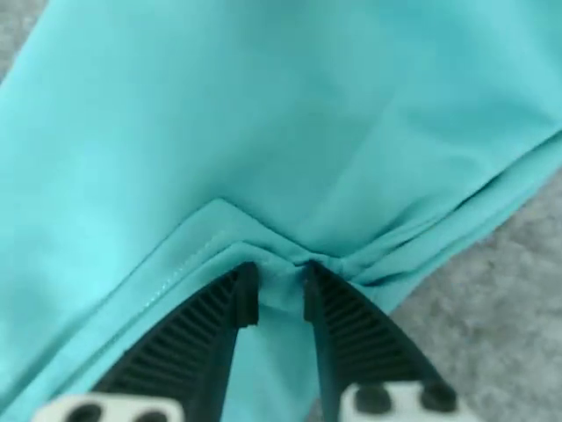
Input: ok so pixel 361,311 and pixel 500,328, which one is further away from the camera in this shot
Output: pixel 500,328
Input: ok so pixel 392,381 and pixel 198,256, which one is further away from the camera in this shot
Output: pixel 198,256
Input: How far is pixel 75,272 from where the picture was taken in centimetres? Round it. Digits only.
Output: 13
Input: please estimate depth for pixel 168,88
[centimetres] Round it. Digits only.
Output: 12
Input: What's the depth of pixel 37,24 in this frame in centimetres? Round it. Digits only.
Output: 13
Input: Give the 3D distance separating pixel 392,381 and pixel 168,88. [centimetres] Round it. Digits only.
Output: 10
